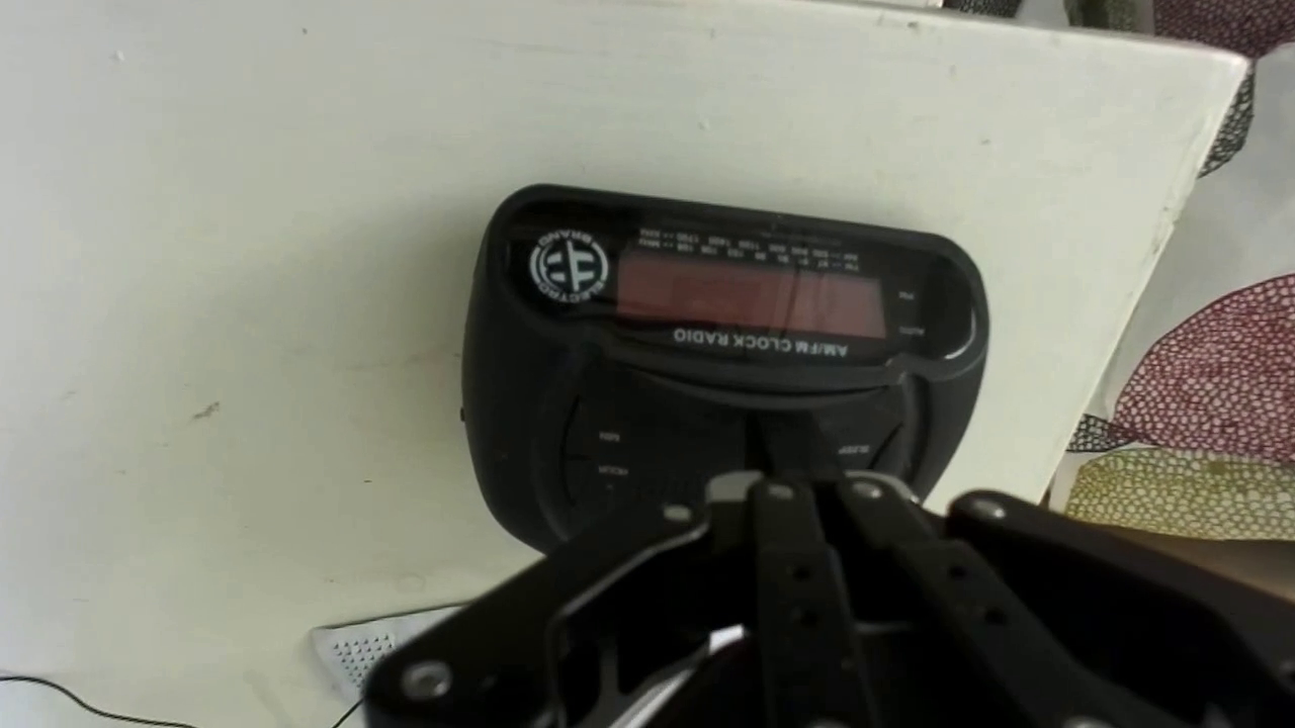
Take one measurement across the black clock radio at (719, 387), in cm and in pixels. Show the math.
Real size ~ 13.0 cm
Edges: (463, 358), (969, 417)
Size in the image = sqrt((969 - 463)**2 + (417 - 358)**2) = 509 px
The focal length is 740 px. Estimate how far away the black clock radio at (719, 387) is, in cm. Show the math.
Depth = focal length * real size / size in the image = 740 * 13.0 / 509 = 18.9 cm
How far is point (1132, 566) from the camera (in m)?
0.104
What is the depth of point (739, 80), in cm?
18.3
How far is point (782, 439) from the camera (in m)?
0.149
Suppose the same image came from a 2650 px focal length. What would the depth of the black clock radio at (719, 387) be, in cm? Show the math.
Depth = focal length * real size / size in the image = 2650 * 13.0 / 509 = 67.7 cm
